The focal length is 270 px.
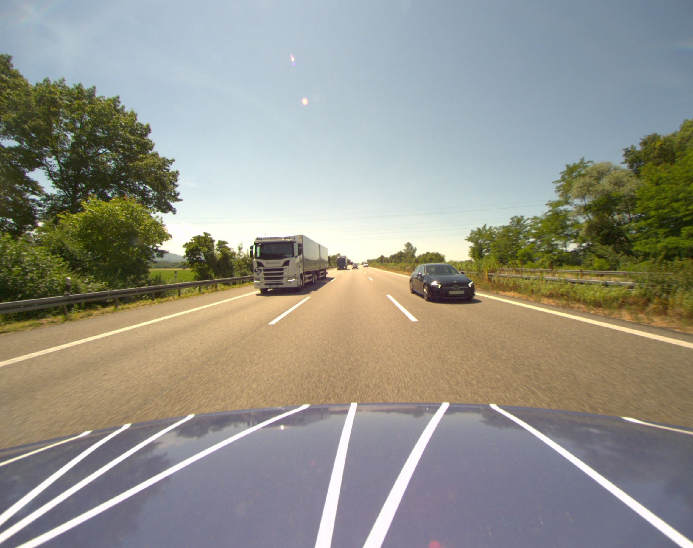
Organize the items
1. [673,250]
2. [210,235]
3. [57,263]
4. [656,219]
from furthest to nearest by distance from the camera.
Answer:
[656,219] > [673,250] > [210,235] > [57,263]

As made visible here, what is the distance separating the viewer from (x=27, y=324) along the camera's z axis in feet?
32.5

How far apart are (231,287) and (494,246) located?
52.4 meters

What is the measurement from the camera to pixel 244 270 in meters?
29.8

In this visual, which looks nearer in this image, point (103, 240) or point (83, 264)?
point (83, 264)

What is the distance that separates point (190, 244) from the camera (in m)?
23.4

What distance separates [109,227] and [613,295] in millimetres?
22745

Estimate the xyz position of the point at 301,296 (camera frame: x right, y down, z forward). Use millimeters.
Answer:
(-2352, 1170, 14512)

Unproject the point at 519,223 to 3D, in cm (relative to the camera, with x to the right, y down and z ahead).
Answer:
(3288, -950, 5011)

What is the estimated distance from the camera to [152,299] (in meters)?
15.5

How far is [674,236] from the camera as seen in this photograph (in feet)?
85.7

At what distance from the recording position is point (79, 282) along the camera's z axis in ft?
40.0

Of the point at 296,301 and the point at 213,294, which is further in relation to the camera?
the point at 213,294

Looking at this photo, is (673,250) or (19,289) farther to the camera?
(673,250)

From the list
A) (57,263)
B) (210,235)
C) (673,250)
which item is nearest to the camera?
(57,263)

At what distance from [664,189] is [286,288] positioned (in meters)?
40.8

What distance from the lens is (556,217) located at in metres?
42.2

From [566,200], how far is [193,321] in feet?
173

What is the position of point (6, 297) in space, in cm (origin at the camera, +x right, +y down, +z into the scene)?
(-1197, 81, 996)

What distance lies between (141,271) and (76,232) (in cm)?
486

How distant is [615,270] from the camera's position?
29.0 m

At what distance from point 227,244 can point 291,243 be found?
44.8ft

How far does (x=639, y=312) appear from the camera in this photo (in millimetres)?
6372
